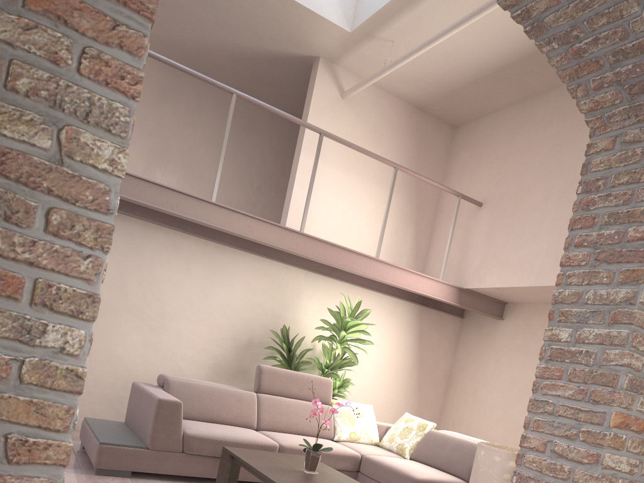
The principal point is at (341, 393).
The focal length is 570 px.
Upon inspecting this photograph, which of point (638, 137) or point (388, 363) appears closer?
point (638, 137)

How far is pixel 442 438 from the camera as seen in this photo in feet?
16.5

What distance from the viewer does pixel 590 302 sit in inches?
88.5

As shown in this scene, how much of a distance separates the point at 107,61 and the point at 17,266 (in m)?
0.44

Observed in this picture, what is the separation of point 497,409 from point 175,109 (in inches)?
211

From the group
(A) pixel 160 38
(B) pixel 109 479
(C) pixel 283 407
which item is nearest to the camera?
(B) pixel 109 479

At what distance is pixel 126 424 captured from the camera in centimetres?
474

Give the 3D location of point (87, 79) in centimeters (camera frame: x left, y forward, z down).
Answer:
(50, 112, -62)

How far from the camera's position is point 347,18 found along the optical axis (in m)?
5.48

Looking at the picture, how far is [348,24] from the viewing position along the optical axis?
5489 millimetres

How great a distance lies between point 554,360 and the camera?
236cm

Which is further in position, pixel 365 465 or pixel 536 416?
pixel 365 465

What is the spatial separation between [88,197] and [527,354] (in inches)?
229

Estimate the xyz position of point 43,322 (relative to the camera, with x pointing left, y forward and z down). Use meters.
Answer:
(0.60, 1.14, -0.14)

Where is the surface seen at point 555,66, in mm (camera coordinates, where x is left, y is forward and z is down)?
(-833, 2222, -1277)

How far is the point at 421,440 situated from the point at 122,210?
3439 millimetres

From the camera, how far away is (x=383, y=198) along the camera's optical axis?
6664mm

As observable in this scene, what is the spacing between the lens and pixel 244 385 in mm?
6030

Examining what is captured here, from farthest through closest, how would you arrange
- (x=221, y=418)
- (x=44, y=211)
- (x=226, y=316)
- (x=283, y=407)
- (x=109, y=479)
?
1. (x=226, y=316)
2. (x=283, y=407)
3. (x=221, y=418)
4. (x=109, y=479)
5. (x=44, y=211)

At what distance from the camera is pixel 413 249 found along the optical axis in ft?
22.9

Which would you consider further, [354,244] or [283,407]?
[354,244]

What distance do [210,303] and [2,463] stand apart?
15.6 feet

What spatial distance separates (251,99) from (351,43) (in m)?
1.49
